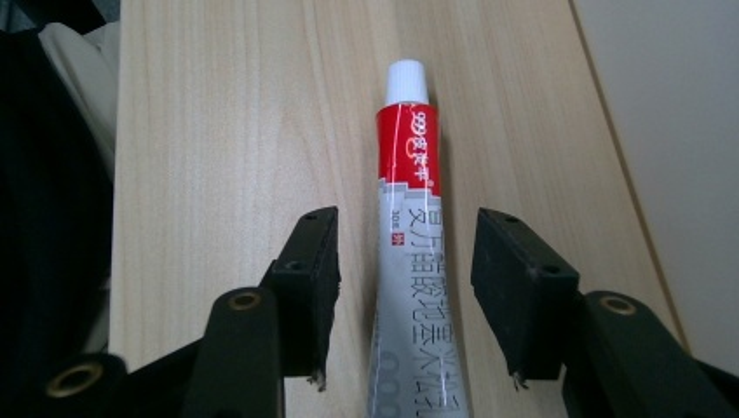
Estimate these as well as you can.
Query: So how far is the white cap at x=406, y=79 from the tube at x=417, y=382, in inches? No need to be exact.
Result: About 4 inches.
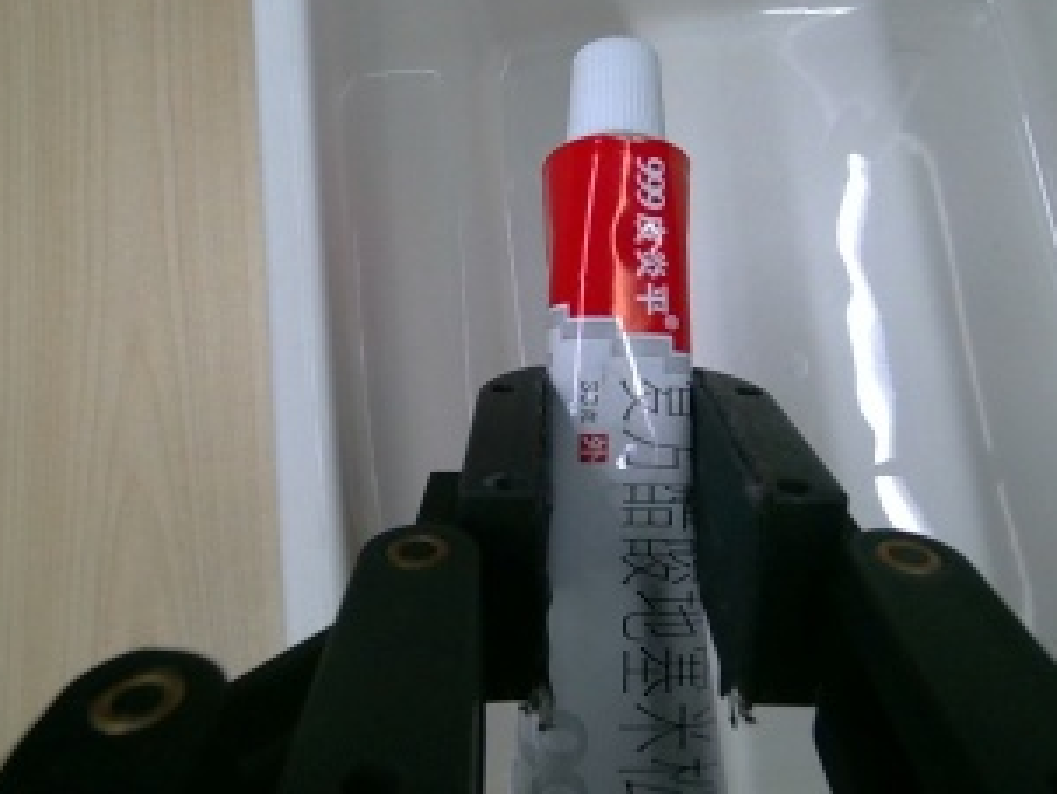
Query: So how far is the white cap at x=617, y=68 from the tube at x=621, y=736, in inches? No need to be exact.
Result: About 4 inches.
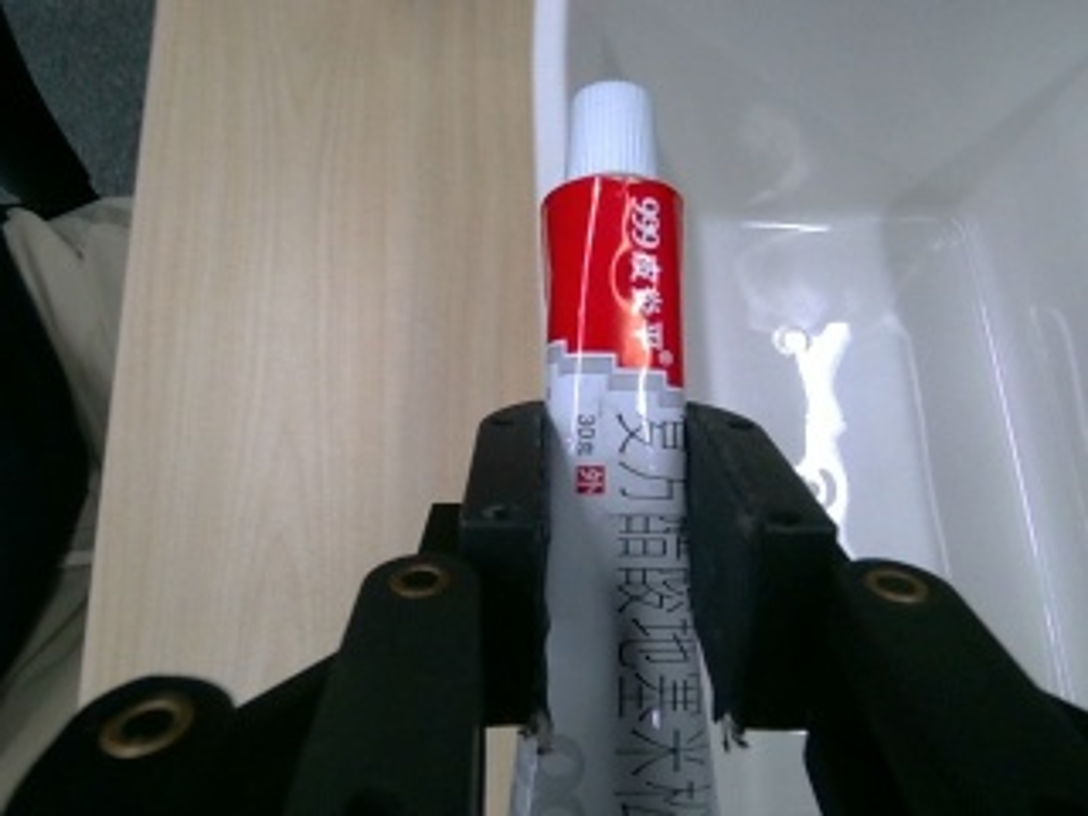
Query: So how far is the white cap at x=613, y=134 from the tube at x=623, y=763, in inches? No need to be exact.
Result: About 3 inches.
